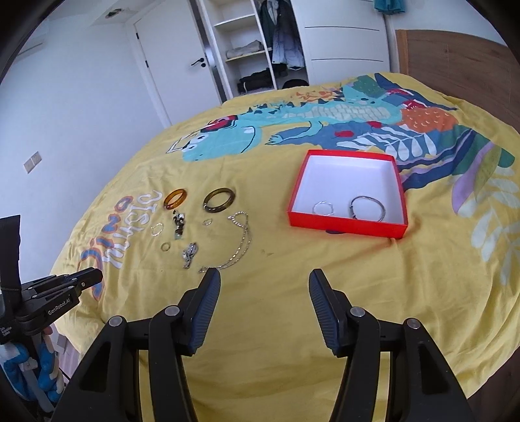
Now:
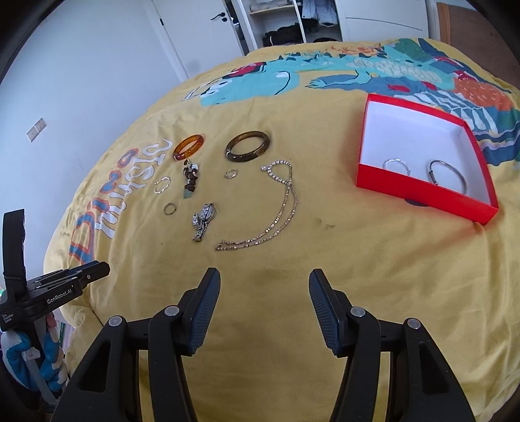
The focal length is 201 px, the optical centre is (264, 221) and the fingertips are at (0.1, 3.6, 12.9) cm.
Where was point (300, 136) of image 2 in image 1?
[256, 191]
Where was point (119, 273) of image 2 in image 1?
[129, 292]
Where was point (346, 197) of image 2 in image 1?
[282, 234]
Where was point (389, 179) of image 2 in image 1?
[310, 219]
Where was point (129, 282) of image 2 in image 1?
[138, 299]
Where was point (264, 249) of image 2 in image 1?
[229, 271]
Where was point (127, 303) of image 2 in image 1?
[136, 313]
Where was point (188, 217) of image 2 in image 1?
[178, 252]
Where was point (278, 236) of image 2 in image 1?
[237, 262]
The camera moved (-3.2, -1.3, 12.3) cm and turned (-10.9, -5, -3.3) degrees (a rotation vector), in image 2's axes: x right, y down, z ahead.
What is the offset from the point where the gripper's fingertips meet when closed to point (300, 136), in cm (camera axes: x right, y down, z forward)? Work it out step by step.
Same point in image 1: (256, 191)
Lens distortion: too large to triangulate
Depth ≈ 29.6 cm
Right of the camera ≈ 5.8 cm
Down from the camera ≈ -13.5 cm
From the fingertips = (right, down, depth) − fingertips = (5.8, -13.5, 29.6) − (0.1, 3.6, 12.9) = (5.7, -17.1, 16.7) cm
Is that point where the fingertips would close? no
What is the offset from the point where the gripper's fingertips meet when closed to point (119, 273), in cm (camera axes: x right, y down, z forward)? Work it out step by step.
Same point in image 1: (129, 292)
Lens distortion: too large to triangulate
Depth ≈ 22.9 cm
Right of the camera ≈ -21.1 cm
Down from the camera ≈ 7.5 cm
From the fingertips = (right, down, depth) − fingertips = (-21.1, 7.5, 22.9) − (0.1, 3.6, 12.9) = (-21.2, 3.9, 10.0) cm
Is that point where the fingertips would close? no
